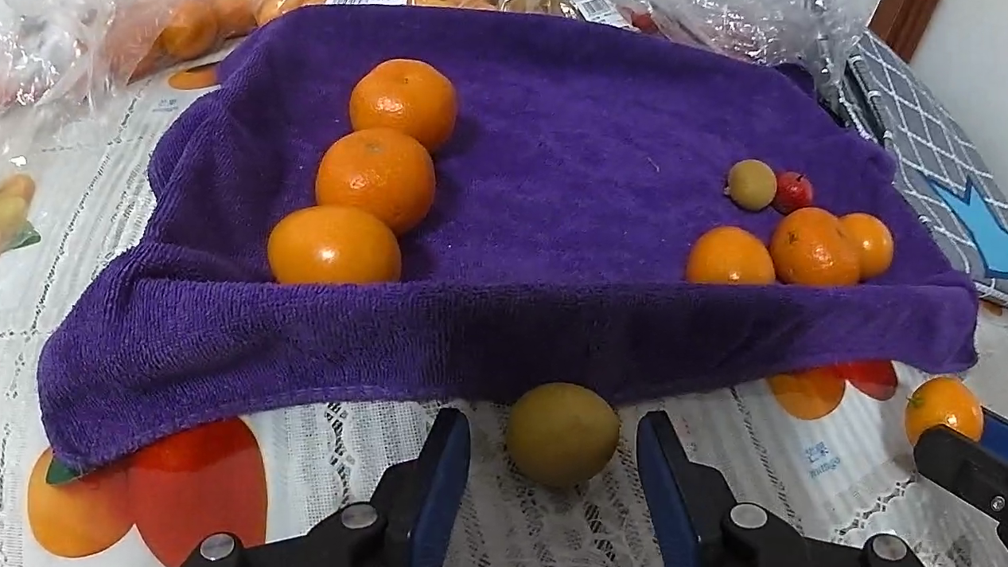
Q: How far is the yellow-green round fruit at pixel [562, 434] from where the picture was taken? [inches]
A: 4.3 inches
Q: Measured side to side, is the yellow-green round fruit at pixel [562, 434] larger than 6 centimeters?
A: no
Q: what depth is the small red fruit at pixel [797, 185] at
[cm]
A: 22.0 centimeters
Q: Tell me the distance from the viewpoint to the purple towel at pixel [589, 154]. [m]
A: 0.218 meters
